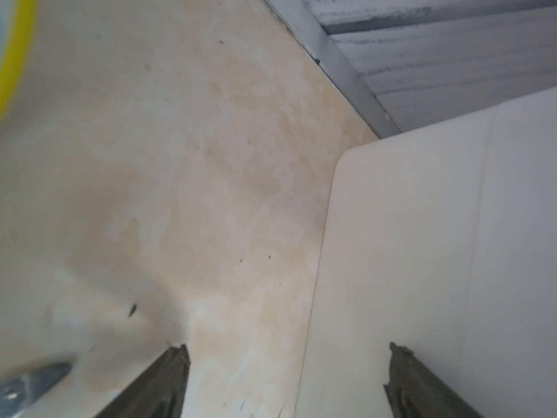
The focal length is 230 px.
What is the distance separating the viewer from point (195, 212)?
10.7 centimetres

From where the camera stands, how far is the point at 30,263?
77mm

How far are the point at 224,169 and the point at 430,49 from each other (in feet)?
0.485

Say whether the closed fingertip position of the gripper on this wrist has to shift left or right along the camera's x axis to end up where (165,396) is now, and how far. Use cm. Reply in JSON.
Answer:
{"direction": "left", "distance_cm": 3.7}

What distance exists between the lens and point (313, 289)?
5.85 inches

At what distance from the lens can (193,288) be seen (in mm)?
106

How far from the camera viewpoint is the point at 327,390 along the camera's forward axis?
12.4cm

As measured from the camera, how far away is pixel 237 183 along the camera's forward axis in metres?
0.119

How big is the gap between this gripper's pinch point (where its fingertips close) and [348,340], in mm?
49

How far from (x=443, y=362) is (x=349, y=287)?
1.97 inches

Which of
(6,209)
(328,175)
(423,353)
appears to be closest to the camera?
(6,209)

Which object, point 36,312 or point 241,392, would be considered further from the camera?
point 241,392

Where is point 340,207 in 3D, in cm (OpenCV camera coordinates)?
(4.0, -0.1, 15.1)

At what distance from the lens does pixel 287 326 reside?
0.136 metres

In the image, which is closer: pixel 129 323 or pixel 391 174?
pixel 129 323

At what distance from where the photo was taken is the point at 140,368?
0.094 meters

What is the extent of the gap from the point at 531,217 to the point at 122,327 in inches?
6.04

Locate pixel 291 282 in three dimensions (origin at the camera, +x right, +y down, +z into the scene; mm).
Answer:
(8, 41, 138)

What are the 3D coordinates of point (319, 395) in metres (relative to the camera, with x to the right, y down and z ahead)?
(0.023, 0.098, 0.128)

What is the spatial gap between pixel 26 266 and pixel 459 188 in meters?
0.163

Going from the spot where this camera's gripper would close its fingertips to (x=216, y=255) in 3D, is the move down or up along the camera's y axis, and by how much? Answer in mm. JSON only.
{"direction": "up", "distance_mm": 33}

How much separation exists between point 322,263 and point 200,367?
0.283 ft

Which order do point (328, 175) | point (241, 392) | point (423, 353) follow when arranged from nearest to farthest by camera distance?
point (423, 353)
point (241, 392)
point (328, 175)

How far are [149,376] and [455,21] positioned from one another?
0.214 meters

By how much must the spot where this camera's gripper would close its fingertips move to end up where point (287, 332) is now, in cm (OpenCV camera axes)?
(0.6, 1.4, 4.3)

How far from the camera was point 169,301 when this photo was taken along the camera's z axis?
100 mm
